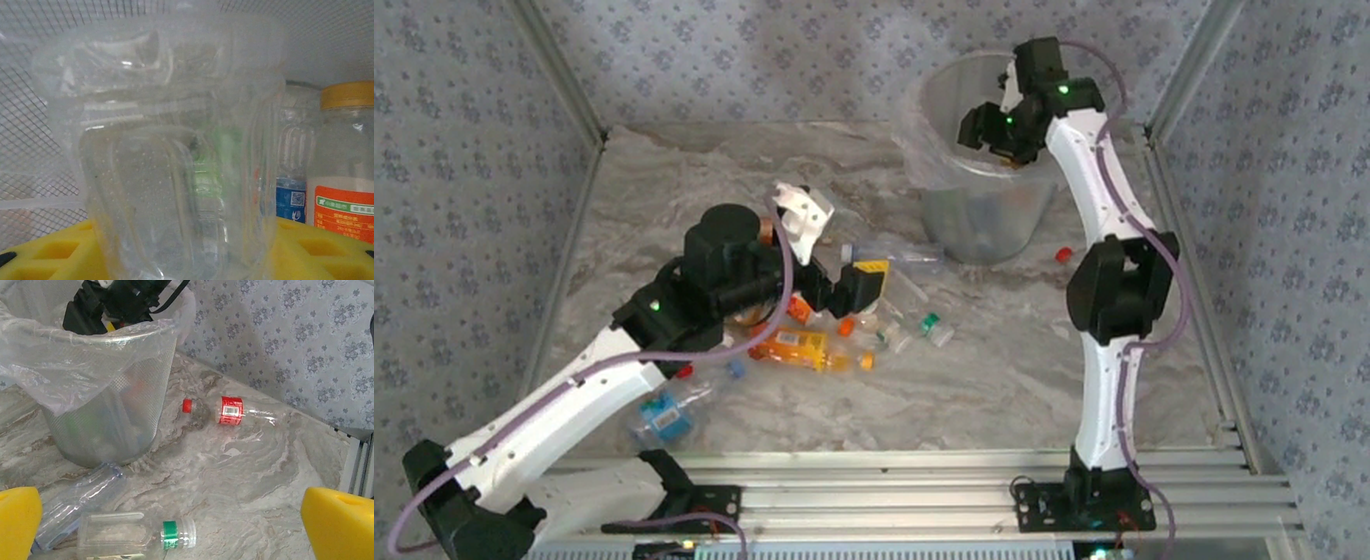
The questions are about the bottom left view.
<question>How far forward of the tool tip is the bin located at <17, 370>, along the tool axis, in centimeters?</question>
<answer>21.0 centimeters</answer>
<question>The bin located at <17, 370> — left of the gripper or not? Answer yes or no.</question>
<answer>Yes</answer>
